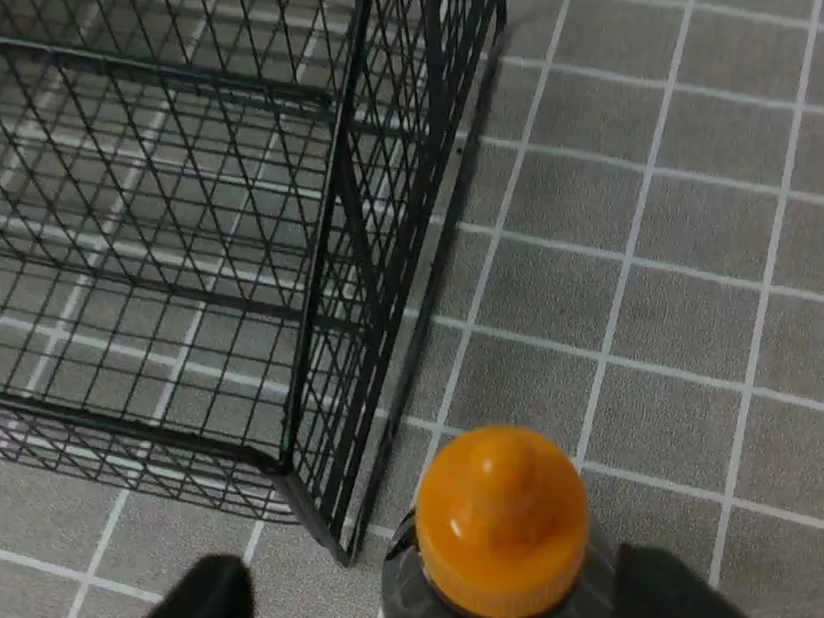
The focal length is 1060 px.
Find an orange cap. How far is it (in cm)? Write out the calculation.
Location: (504, 509)
Endpoints: (416, 523), (588, 523)
Apparent size = 588 − 416 = 172 px
Actual size ≈ 3.1 cm
Distance from the camera = focal length × actual size ÷ apparent size = 1060 × 3.1 ÷ 172 = 19.1 cm
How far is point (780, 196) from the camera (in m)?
0.390
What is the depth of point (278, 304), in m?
0.387
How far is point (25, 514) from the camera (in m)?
0.359
